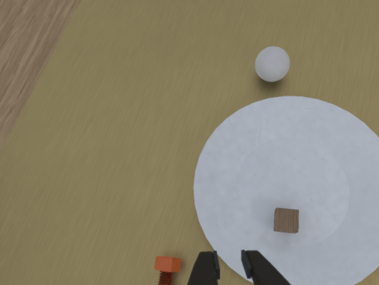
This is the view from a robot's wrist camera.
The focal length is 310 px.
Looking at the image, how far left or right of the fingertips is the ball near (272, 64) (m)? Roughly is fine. Right 0.08 m
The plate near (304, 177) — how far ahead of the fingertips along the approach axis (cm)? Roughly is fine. ~21 cm
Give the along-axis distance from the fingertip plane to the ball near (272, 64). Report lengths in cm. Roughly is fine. ~25 cm
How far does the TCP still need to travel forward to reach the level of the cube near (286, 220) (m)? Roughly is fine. ~0.17 m
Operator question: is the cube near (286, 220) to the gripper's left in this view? No
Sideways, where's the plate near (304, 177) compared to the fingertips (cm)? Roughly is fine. Right 12 cm
